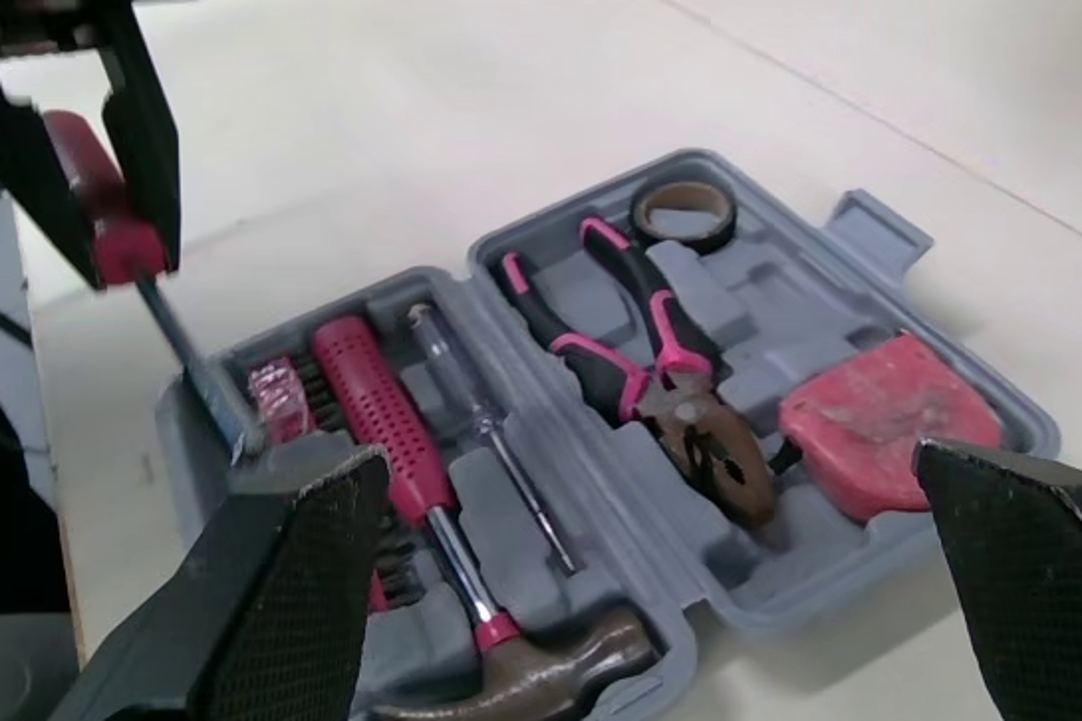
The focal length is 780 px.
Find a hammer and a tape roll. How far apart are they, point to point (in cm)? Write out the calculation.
Hammer: at (537, 692), depth: about 19.9 cm
Tape roll: at (687, 211), depth: about 33.1 cm
Gap across the image: about 16.7 cm
Depth gap = 33.1 - 19.9 = 13.2 cm
Straight-line distance = sqrt(gap across the image^2 + depth gap^2) = sqrt(16.7^2 + 13.2^2) = 21.3 cm
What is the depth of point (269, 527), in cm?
7.0
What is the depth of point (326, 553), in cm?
7.9
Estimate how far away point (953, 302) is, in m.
0.30
